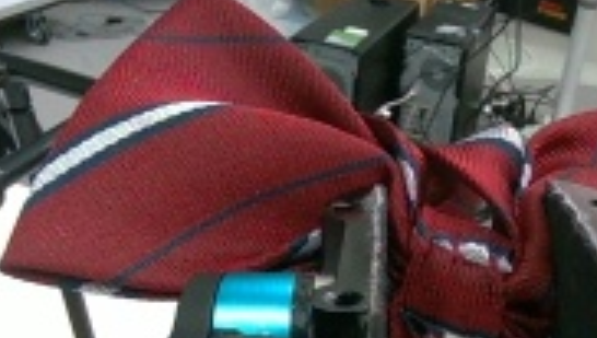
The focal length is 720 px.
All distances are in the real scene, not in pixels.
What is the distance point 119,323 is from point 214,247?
32.1 centimetres

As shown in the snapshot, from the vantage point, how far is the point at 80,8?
262.3 centimetres

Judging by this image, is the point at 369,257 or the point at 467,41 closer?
the point at 369,257

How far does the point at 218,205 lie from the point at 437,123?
5.380 feet

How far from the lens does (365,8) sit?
5.656 feet

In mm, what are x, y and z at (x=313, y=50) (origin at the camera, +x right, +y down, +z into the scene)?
(36, -244, 1517)

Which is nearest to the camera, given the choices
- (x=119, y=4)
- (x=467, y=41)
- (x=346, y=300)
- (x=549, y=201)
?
(x=346, y=300)

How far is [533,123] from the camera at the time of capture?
1960 millimetres

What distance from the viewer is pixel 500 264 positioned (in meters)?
0.095

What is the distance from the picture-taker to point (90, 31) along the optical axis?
2.462m

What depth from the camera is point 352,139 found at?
10.1cm

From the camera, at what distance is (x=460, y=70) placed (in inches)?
64.10

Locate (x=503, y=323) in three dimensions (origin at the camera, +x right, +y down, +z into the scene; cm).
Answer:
(2.7, 2.0, 9.0)

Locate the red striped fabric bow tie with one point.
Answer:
[241, 175]

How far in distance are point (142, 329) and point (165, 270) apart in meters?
0.312

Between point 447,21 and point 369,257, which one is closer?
point 369,257

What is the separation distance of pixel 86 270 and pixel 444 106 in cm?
162.2

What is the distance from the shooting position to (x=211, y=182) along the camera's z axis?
0.332 ft
